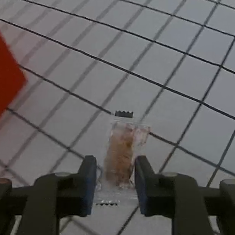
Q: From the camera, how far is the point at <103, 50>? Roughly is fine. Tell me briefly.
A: Maybe 29 centimetres.
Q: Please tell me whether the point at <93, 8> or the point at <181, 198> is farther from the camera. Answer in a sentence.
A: The point at <93, 8> is the farther one.
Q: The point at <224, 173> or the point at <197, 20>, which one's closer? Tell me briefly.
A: Should be the point at <224, 173>.
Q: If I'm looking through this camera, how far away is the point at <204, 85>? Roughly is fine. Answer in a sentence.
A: It's about 25 centimetres away.
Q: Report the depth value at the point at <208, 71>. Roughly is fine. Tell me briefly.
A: About 25 centimetres from the camera.
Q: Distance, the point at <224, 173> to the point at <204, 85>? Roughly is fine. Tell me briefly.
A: Around 8 centimetres, point to point.
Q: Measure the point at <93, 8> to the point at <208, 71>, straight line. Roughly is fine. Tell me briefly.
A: Close to 16 centimetres.
